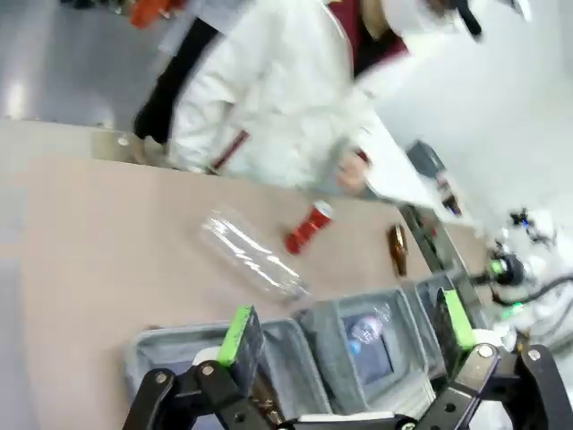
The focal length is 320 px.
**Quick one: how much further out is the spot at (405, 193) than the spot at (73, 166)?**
91.5 centimetres

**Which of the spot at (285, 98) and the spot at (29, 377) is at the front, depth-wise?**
the spot at (29, 377)

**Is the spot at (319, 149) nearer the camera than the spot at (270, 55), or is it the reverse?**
the spot at (270, 55)

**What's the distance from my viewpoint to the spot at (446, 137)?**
264.5 centimetres

